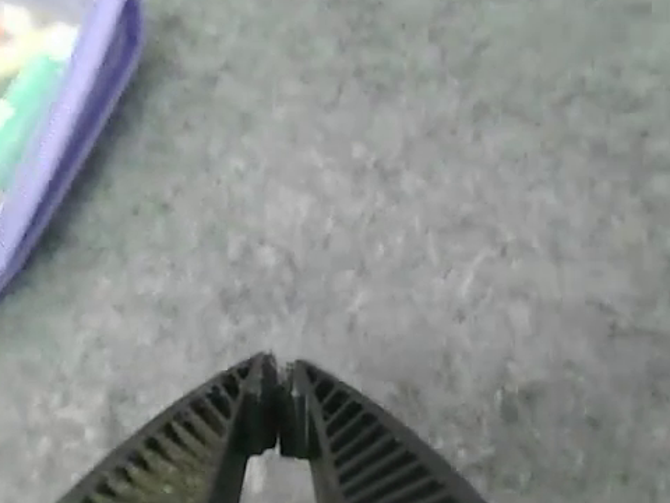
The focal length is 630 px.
3D distance between the spot at (549, 92) and the spot at (422, 477) (centimeters): 18.3
more remote of the spot at (425, 386) and the spot at (254, 101): spot at (254, 101)
depth to the spot at (180, 467) (centimeters): 9.8
the spot at (145, 147) camera distance (centimeters): 23.0
